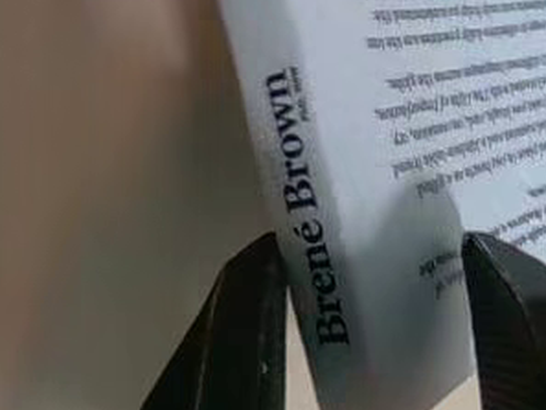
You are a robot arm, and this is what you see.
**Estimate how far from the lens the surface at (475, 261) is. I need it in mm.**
94

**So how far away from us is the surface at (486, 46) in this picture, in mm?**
129

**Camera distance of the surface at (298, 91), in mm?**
98

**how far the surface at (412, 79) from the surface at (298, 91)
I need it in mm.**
24

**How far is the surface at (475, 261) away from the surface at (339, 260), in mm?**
17

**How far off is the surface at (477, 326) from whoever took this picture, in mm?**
95

